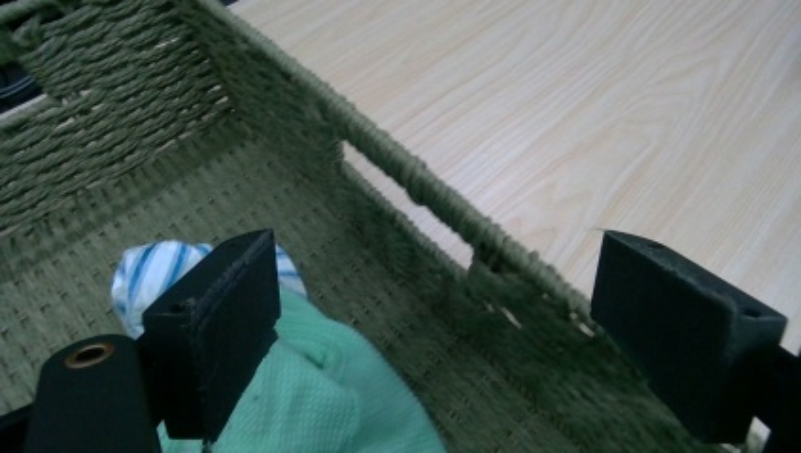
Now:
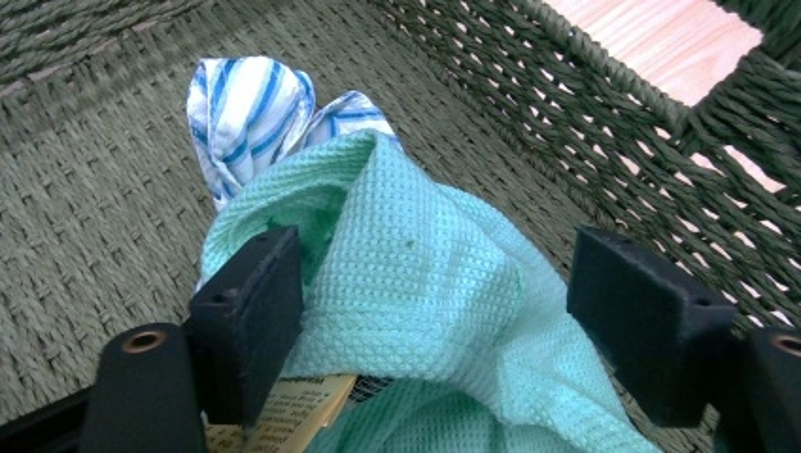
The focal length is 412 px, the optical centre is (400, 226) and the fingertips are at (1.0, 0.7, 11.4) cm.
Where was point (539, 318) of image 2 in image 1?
[383, 429]
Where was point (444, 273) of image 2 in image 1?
[287, 413]
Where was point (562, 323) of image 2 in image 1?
[409, 429]
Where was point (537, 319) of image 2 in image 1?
[380, 430]
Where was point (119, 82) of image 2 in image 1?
[72, 234]
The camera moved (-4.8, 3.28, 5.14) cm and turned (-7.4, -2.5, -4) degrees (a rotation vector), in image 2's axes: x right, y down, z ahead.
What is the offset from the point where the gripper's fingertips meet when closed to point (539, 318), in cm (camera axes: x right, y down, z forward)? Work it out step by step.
Same point in image 1: (383, 429)
Lens distortion: small
Corrected for the turn = (383, 429) rotated by (7.4, 2.5, 4) degrees = (390, 365)
Parallax in x = 390 - 539 = -149 px
Pixels from centre = 390 - 400 = -10 px
Depth = (focal length * move right - pixels from centre * move ahead) / parallax = (412 * (-4.8) - (-10) * 5.14) / (-149) = (-1977.6 - (-51.4)) / (-149) = -1926.2 / (-149) = 12.9 cm
Right of the camera = (x - centre x) * depth / focal length = (539 - 400) * 12.9 / 412 = 4.4 cm
Down from the camera = (y - centre y) * depth / focal length = (318 - 226) * 12.9 / 412 = 2.9 cm
Offset = (right, down, depth) - fingertips = (4.4, 2.9, 12.9) - (1.0, 0.7, 11.4) = (3.4, 2.2, 1.5) cm
Would closing now pinch that exact spot? no
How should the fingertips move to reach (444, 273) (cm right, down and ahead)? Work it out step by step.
Same point in image 1: (287, 413)
Lens distortion: small
Corrected for the turn = (287, 413) rotated by (7.4, 2.5, 4) degrees = (301, 343)
Parallax in x = 301 - 444 = -143 px
Pixels from centre = 301 - 400 = -99 px
Depth = (focal length * move right - pixels from centre * move ahead) / parallax = (412 * (-4.8) - (-99) * 5.14) / (-143) = (-1977.6 - (-508.86)) / (-143) = -1468.74 / (-143) = 10.3 cm
Right of the camera = (x - centre x) * depth / focal length = (444 - 400) * 10.3 / 412 = 1.1 cm
Down from the camera = (y - centre y) * depth / focal length = (273 - 226) * 10.3 / 412 = 1.2 cm
Offset = (right, down, depth) - fingertips = (1.1, 1.2, 10.3) - (1.0, 0.7, 11.4) = (0.1, 0.5, -1.1) cm
Would closing now pinch that exact spot? yes
